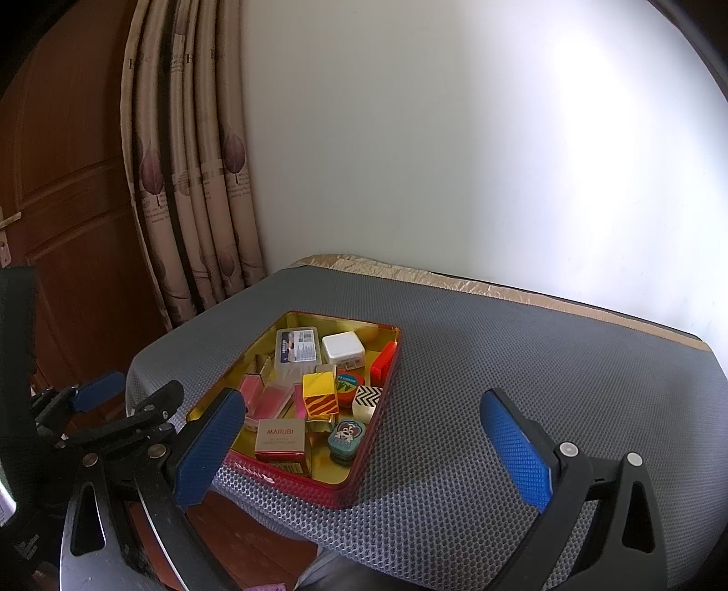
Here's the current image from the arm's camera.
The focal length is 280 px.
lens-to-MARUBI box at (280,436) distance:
23.1 centimetres
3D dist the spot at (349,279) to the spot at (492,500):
53.4 centimetres
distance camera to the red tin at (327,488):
18.5 centimetres
